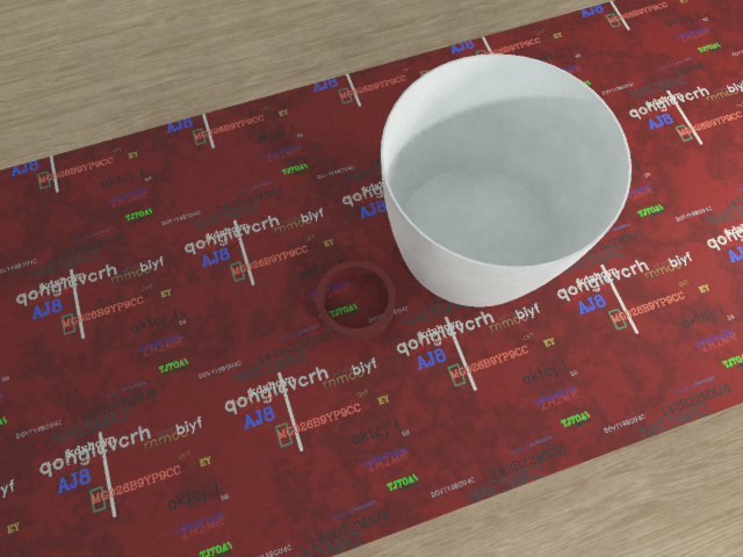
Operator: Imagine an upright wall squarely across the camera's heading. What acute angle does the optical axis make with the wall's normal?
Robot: Roughly 69°
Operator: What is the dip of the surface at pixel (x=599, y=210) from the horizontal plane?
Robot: Roughly 84°
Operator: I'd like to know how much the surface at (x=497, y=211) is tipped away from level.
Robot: Roughly 0°
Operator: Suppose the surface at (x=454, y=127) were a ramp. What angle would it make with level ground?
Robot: Roughly 81°
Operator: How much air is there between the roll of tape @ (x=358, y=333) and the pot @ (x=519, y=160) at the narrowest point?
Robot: Roughly 26 mm
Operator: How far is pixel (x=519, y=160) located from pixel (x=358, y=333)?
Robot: Roughly 297 mm
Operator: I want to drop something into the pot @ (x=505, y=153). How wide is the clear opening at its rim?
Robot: Roughly 237 mm
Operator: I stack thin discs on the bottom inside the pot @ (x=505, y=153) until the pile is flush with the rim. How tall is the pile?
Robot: Roughly 180 mm
